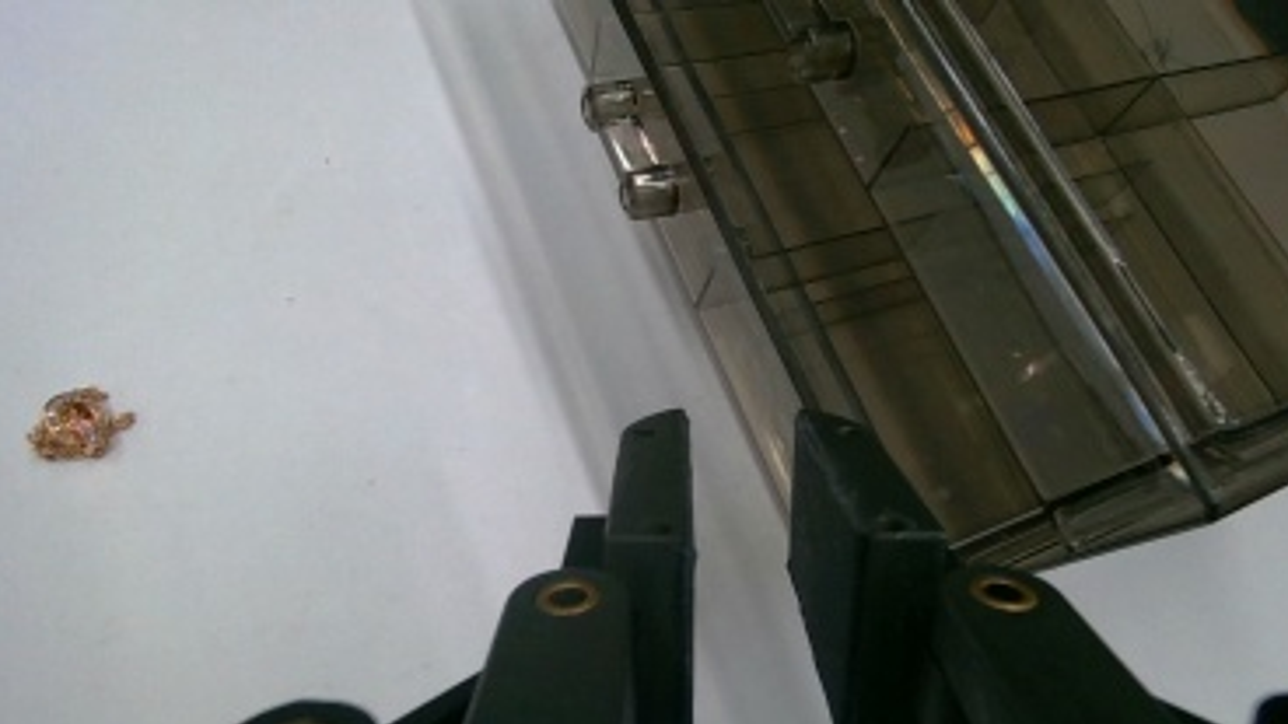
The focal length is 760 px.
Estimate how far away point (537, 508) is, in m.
0.192
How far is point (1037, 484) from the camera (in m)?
0.137
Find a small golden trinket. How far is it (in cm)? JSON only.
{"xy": [78, 421], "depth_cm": 17.3}
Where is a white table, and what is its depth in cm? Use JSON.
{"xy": [257, 211], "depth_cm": 20.5}
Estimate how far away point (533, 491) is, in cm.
19.3
